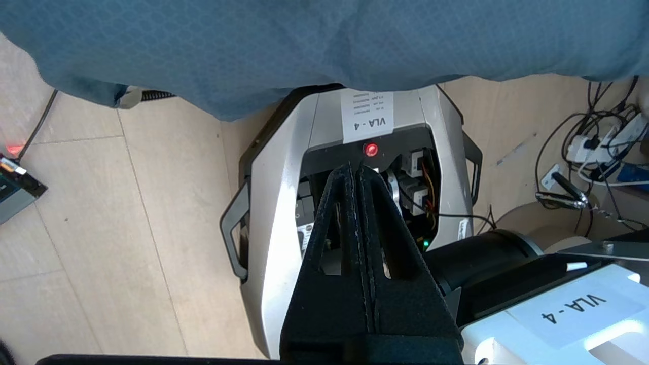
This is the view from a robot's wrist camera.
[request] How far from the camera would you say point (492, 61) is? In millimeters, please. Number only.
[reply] 282
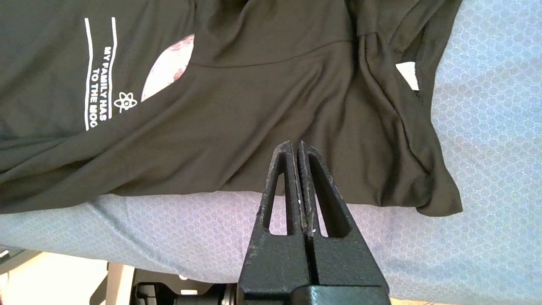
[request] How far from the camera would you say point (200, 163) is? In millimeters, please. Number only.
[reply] 258
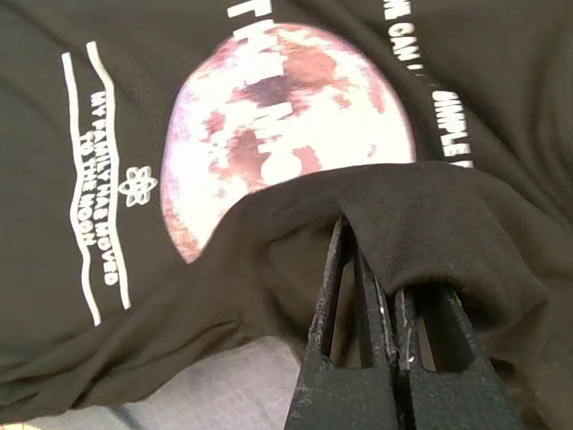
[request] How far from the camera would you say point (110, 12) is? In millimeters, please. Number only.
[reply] 277
